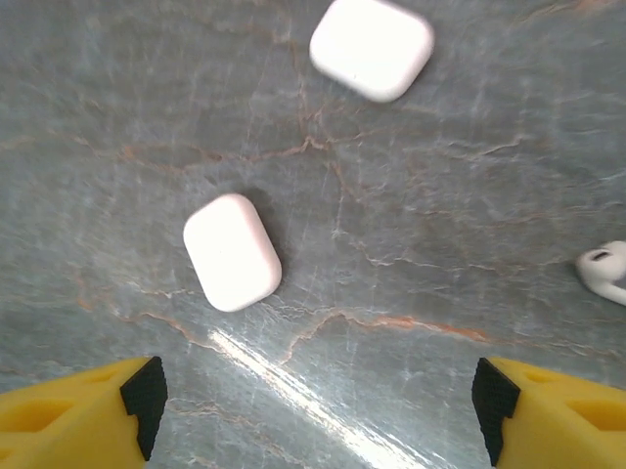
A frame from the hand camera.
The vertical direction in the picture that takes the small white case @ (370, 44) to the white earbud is down.
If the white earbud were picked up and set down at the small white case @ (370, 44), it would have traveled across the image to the left.
